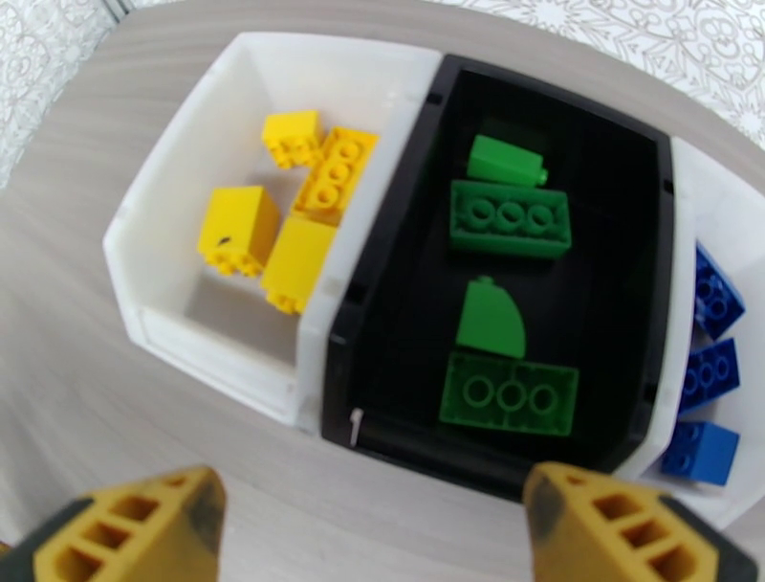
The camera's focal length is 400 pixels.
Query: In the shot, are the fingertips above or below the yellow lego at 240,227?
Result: In the shot, the fingertips are below the yellow lego at 240,227.
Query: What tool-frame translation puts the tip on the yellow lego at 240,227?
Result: That's 7.5 cm left, 2.5 cm up and 13.3 cm forward.
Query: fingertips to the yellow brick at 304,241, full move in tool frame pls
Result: 3.9 cm left, 1.9 cm up and 12.4 cm forward to get there.
